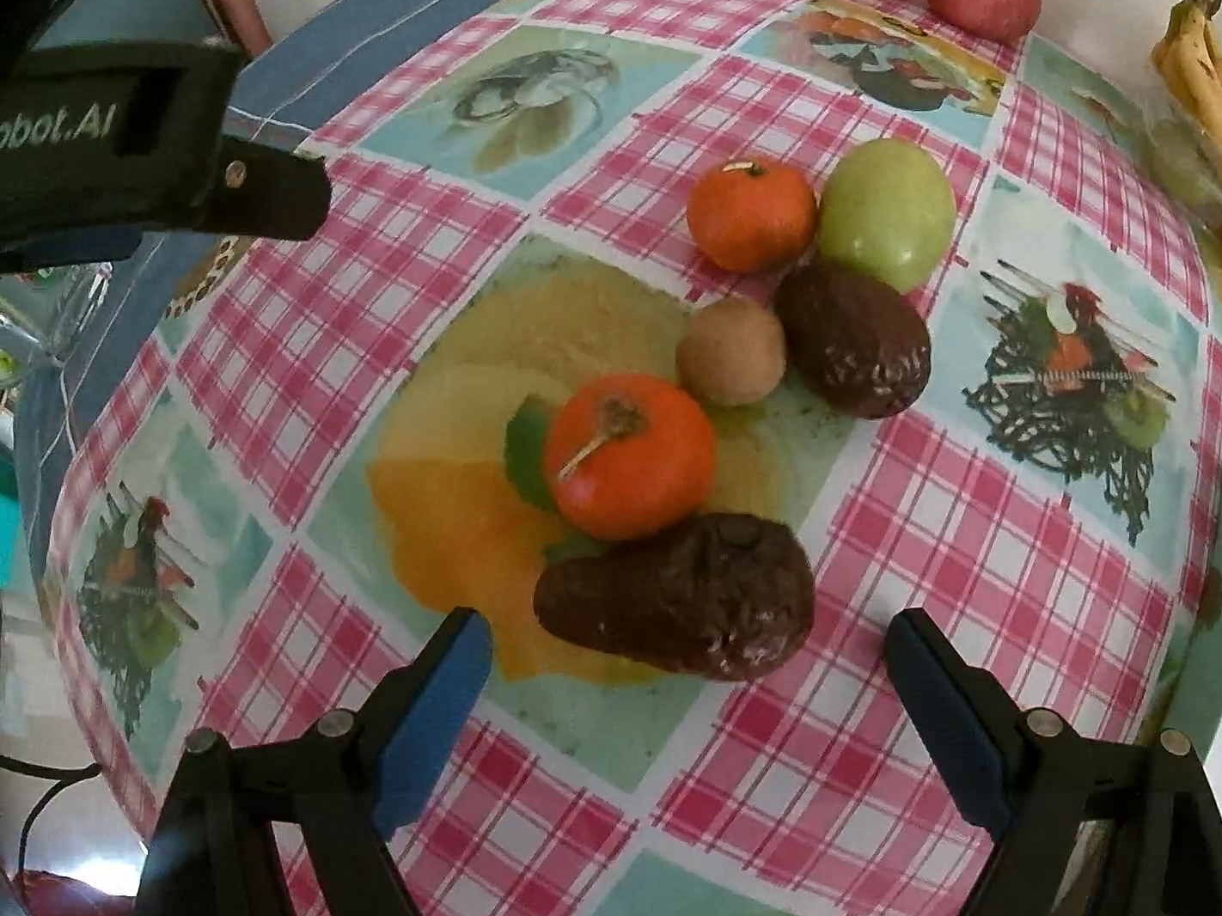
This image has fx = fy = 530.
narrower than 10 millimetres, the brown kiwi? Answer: No.
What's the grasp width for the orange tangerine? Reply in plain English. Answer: It measures about 35 millimetres.
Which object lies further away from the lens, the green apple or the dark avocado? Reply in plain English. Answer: It's the green apple.
